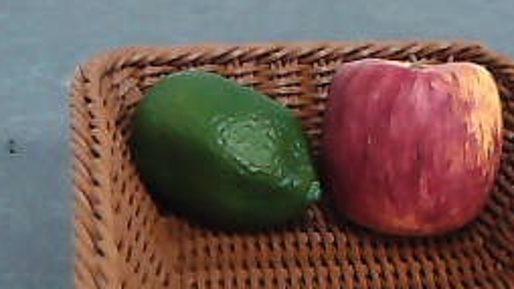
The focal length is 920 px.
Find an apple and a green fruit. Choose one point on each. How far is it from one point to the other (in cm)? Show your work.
Apple: pixel (413, 128), depth ~ 33.8 cm
Green fruit: pixel (219, 152), depth ~ 35.2 cm
Difference in the image plane ~ 7.2 cm
Depth difference = 35.2 - 33.8 = 1.4 cm
Total distance = sqrt(difference in the image plane**2 + depth difference**2) = sqrt(7.2**2 + 1.4**2) = 7.3 cm
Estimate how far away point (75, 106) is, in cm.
35.3
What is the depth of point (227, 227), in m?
0.370
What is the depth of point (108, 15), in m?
0.636
